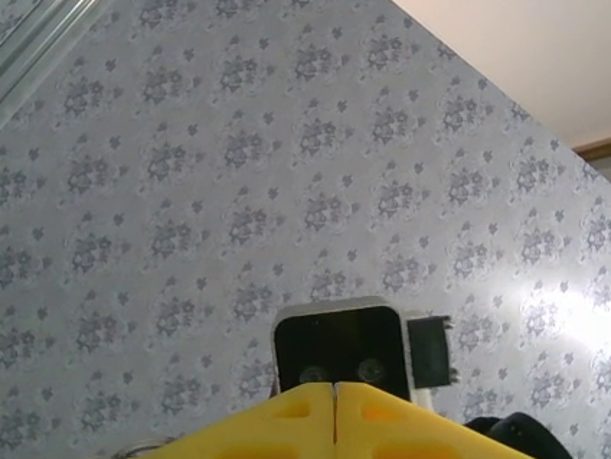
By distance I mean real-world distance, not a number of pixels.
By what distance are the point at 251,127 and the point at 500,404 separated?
44.2 cm

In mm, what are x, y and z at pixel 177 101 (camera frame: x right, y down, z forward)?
(-144, -145, 640)

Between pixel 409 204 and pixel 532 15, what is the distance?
200.3 centimetres

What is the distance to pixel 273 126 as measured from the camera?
2.134 feet

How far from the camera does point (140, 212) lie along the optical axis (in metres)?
0.637

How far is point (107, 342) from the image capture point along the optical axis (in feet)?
2.081

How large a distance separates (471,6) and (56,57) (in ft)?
7.417

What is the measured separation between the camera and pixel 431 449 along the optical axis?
0.072m

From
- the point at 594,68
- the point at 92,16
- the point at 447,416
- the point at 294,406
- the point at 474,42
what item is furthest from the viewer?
the point at 474,42

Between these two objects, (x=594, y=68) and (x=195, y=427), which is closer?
(x=195, y=427)

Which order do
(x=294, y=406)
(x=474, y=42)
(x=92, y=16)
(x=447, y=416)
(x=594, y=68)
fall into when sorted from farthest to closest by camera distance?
(x=474, y=42) > (x=594, y=68) > (x=447, y=416) > (x=92, y=16) > (x=294, y=406)

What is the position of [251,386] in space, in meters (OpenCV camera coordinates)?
(-0.061, 0.176, 0.650)

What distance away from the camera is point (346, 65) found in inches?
25.86

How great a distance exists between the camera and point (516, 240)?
0.678m

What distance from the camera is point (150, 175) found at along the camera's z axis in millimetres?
638

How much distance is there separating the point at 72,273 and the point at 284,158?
0.874ft

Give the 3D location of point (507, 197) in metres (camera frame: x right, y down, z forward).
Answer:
(0.245, -0.039, 0.676)

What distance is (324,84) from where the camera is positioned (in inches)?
25.78

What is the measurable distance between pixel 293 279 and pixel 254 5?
32.0 centimetres

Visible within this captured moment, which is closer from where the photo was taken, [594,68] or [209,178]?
[209,178]

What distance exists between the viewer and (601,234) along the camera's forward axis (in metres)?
0.688

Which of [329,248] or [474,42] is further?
[474,42]

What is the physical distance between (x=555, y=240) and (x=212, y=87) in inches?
17.72
